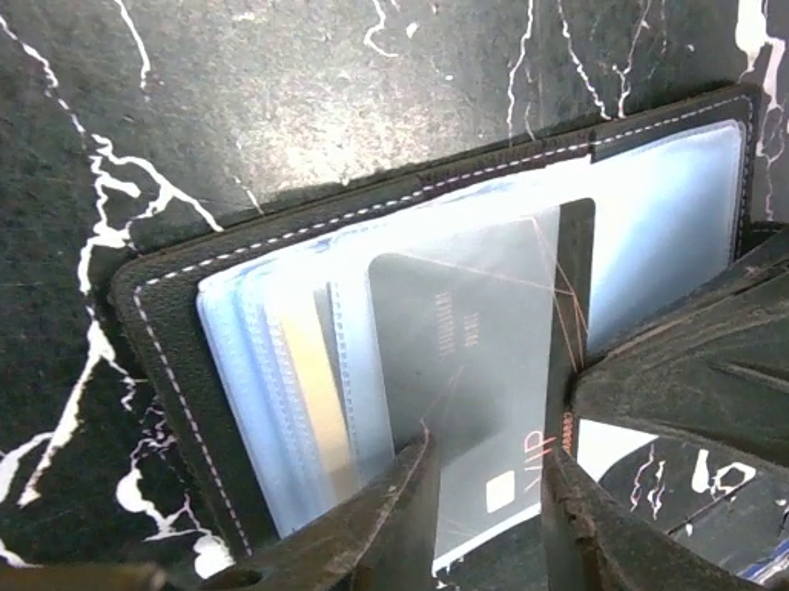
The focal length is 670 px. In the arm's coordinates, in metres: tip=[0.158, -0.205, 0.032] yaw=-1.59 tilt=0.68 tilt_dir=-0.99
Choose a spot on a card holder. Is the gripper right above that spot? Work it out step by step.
Card holder: pixel (643, 275)
Where the gripper would land: (463, 434)
Error right in the image ≈ 0.055 m
Error up in the image ≈ 0.028 m
Image right, in the arm's axes = (cos(yaw), sin(yaw)) = (cos(-1.59), sin(-1.59)) = (-0.019, -1.000)
Image up, in the arm's axes = (-sin(yaw), cos(yaw)) = (1.000, -0.019)
Move = error right × image right + error up × image up = 0.055 × (-0.019, -1.000) + 0.028 × (1.000, -0.019) = (0.027, -0.056) m
New position = tip + move = (0.158, -0.205) + (0.027, -0.056) = (0.185, -0.261) m
Length of the move = √(0.027² + (-0.056)²) = 0.062 m
Lined up (within 0.02 m)? 0.062 ≥ 0.02, so no
